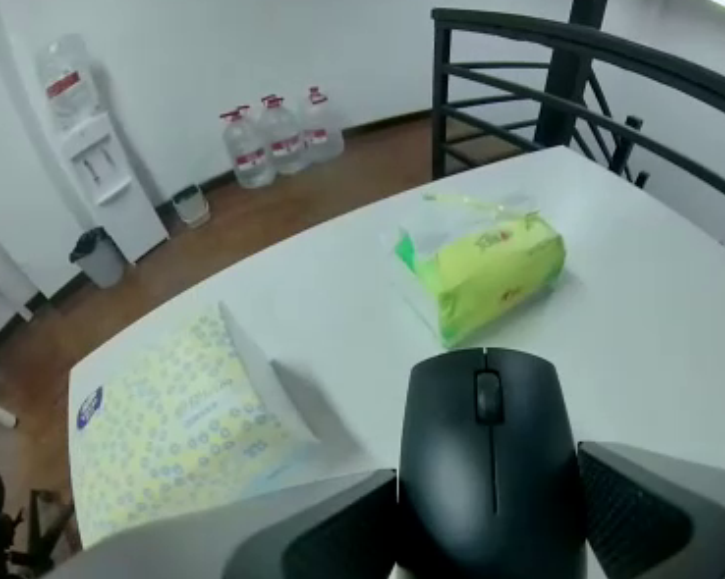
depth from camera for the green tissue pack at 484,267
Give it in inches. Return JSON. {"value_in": 8.1}
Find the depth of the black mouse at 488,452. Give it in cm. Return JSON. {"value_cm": 8.3}
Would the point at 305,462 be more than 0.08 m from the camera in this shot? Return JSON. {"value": true}
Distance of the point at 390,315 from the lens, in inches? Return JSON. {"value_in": 10.4}
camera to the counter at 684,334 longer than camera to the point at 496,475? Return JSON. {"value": true}
